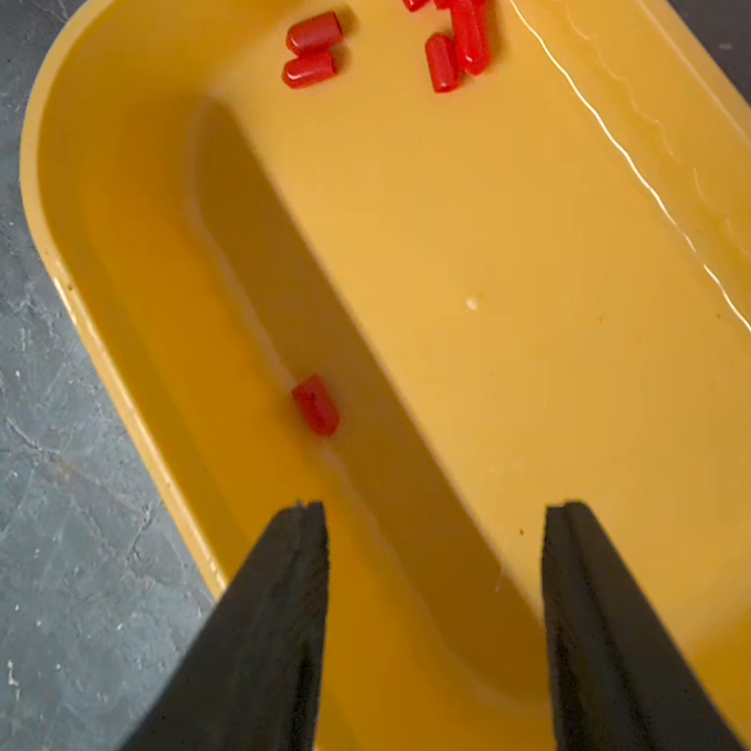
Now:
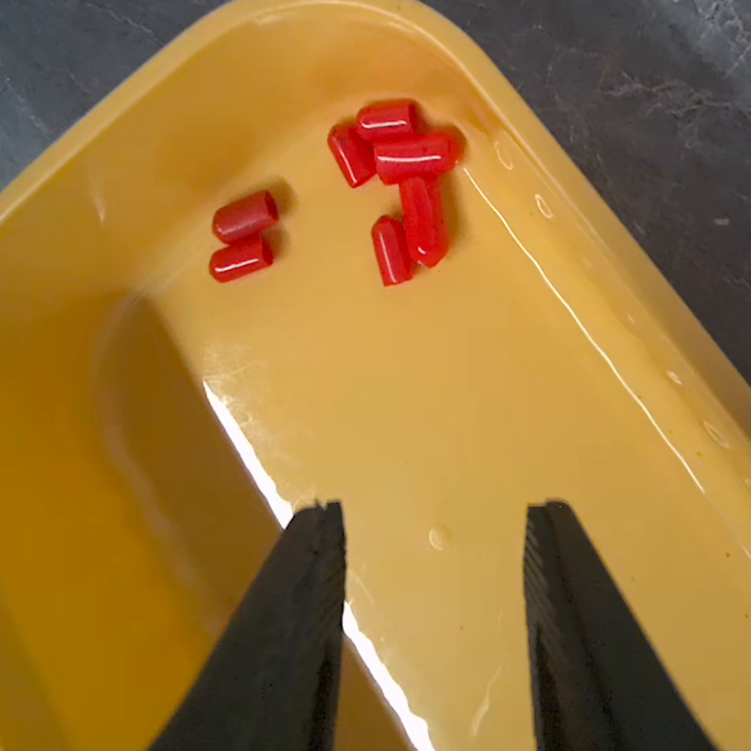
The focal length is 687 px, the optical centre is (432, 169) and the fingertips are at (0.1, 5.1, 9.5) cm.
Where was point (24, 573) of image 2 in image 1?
[135, 288]
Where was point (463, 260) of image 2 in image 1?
[503, 74]
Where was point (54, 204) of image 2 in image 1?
out of view
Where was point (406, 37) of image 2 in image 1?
out of view
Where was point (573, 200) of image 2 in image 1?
out of view
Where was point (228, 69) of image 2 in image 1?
out of view
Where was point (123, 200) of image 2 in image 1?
[206, 12]
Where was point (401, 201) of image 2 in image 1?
[452, 21]
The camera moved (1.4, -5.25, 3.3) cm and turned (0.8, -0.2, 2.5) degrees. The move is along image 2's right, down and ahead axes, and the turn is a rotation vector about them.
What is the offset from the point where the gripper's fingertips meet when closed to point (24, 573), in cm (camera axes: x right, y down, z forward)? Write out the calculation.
Match in image 1: (135, 288)
Lens distortion: small
Corrected for the turn = (135, 288) rotated by (-0.8, 0.2, -2.5) degrees = (143, 311)
Disparity in y = 311 − 573 = -262 px
Pixels from centre = 311 − 169 = 142 px
Depth = (focal length × move down − pixels from centre × move ahead) ÷ disparity = (687 × (-5.25) − 142 × 3.3) ÷ (-262) = (-3606.75 − 468.6) ÷ (-262) = -4075.35 ÷ (-262) = 15.6 cm
Right of the camera ≈ -9.3 cm
Down from the camera ≈ 8.6 cm
From the fingertips = (right, down, depth) − fingertips = (-9.3, 8.6, 15.6) − (0.1, 5.1, 9.5) = (-9.4, 3.5, 6.1) cm
If I closed now, would that point be between the fingertips? no
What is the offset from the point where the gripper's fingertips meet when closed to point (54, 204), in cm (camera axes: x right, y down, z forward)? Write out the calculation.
Match in image 1: out of view, so can't triangulate
Depth ≈ 16.2 cm
Right of the camera = (x − centre x) × depth ÷ focal length = (54 − 432) × 16.2 ÷ 687 = -8.9 cm
Down from the camera = (y − centre y) × depth ÷ focal length = (204 − 169) × 16.2 ÷ 687 = 0.8 cm
From the fingertips = (right, down, depth) − fingertips = (-8.9, 0.8, 16.2) − (0.1, 5.1, 9.5) = (-9.0, -4.3, 6.7) cm
If I closed now, would that point be between the fingertips? no
